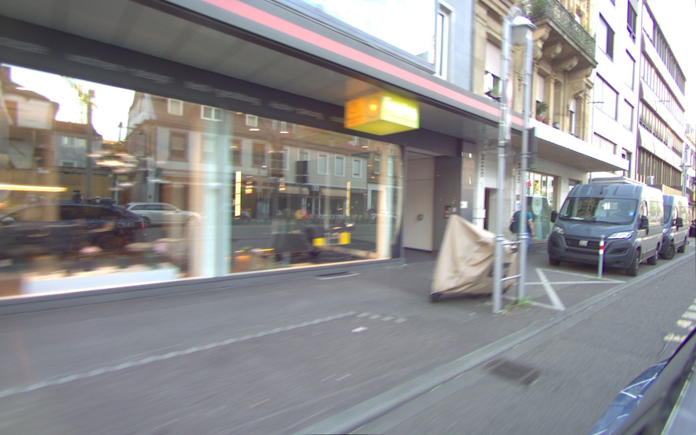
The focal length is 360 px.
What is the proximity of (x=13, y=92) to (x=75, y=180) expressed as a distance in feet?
81.6

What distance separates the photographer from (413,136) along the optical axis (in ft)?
30.3

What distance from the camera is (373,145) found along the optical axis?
9251mm

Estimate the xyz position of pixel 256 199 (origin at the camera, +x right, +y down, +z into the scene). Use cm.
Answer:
(-290, -46, 1205)

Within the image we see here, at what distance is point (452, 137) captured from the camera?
10.5 m

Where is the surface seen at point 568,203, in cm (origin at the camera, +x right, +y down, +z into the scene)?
(686, -27, 1095)

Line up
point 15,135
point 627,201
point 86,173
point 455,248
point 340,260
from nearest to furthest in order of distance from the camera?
point 455,248 → point 340,260 → point 15,135 → point 627,201 → point 86,173

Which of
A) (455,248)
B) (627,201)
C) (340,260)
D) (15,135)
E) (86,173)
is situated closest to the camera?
(455,248)

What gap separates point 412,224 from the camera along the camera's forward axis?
41.2ft

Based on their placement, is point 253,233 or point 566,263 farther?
point 566,263

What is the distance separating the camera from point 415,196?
1250cm

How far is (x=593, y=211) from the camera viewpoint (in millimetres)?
11005

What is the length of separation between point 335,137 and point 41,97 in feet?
18.5

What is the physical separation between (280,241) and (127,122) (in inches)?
181

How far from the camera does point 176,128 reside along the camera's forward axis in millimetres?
8274

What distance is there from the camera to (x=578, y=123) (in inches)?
716

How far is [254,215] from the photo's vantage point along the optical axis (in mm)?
11998

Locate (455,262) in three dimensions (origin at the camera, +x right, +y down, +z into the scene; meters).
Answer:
(1.77, 0.75, 5.67)

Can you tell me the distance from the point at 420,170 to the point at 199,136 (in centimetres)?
781

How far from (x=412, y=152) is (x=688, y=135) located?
154ft

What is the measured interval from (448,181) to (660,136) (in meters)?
32.1

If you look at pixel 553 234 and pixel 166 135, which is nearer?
pixel 166 135

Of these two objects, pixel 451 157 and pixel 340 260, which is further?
pixel 451 157
